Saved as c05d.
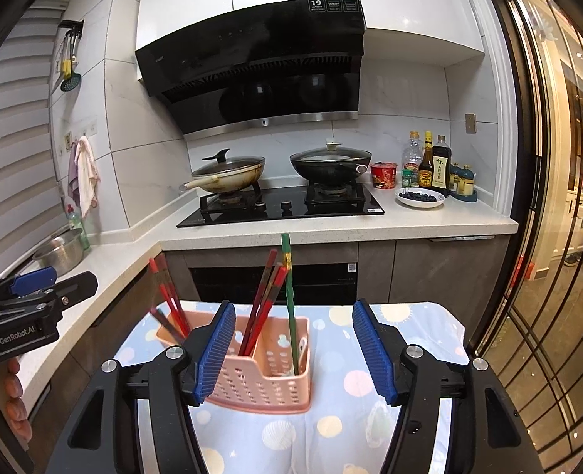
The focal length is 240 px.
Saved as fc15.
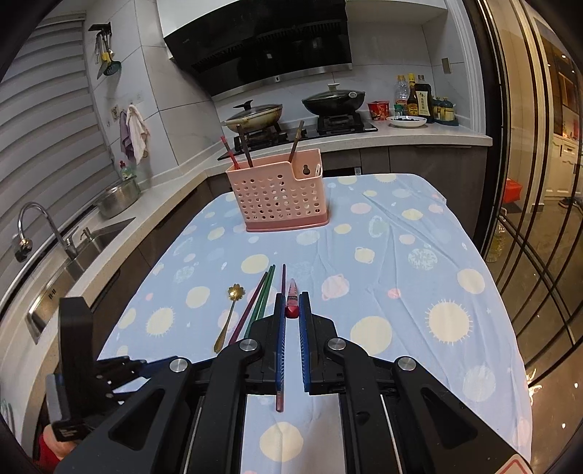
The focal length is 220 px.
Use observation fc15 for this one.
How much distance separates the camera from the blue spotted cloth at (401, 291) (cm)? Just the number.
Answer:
28.3
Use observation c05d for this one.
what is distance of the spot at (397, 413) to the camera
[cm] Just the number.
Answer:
24.0
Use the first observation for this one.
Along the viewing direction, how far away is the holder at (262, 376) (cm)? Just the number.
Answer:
22.6
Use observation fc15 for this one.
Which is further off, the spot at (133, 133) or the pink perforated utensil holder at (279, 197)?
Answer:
spot at (133, 133)
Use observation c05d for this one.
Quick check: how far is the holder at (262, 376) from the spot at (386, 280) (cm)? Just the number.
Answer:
62.3
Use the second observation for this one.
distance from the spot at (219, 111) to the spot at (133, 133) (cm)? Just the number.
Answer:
66.4
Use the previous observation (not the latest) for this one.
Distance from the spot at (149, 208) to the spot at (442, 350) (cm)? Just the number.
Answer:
108.4
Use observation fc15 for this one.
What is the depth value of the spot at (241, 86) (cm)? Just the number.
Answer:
109.9
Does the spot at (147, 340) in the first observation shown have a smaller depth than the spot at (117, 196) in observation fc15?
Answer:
Yes
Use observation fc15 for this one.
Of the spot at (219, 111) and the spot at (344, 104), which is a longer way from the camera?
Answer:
spot at (219, 111)
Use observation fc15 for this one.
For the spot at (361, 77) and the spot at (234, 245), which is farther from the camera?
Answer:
spot at (361, 77)
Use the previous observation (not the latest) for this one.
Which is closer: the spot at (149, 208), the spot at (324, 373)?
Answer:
spot at (324, 373)
